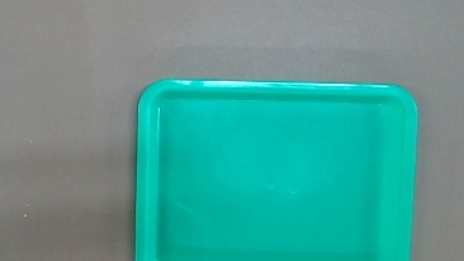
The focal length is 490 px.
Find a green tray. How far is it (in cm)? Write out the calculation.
Pixel: (275, 185)
Endpoints: (136, 186), (413, 192)
Size in the image = √((413 - 136)² + (192 - 186)²) = 277 px
Physical size ≈ 33.3 cm
Distance from the camera = focal length · physical size / size in the image = 490 · 33.3 / 277 = 58.9 cm
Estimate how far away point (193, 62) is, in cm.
60.8
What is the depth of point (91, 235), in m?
0.629
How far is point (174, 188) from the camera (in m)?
0.621
